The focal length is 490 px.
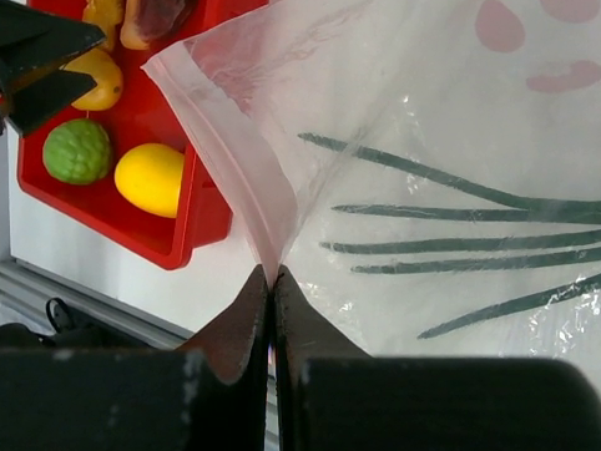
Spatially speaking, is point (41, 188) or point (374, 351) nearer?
point (374, 351)

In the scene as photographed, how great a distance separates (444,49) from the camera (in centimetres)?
34.9

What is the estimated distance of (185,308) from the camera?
53.2cm

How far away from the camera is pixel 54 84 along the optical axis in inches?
16.26

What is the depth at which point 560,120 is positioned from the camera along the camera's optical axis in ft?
1.027

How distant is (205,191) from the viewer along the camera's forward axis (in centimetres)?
42.0

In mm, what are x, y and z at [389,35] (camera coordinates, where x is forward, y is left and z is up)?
(367, -66, 142)

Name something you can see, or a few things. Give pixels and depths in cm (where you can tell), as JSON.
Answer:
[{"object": "clear crinkly zip-top bag", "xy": [468, 95]}, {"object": "pale pinkish zipper", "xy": [230, 156]}, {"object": "bumpy green lime", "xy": [75, 151], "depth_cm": 51.3}]

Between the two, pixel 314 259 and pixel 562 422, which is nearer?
pixel 562 422

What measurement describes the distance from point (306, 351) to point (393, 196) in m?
0.306

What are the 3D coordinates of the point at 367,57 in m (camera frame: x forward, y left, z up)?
(0.376, -0.051, 0.129)

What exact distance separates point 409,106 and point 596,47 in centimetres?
11.9

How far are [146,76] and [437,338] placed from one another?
0.395 metres

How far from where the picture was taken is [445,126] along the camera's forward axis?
35.3 centimetres

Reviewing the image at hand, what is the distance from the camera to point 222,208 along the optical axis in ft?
1.503

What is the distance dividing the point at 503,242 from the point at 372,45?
0.571ft

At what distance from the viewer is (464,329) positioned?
0.360 metres
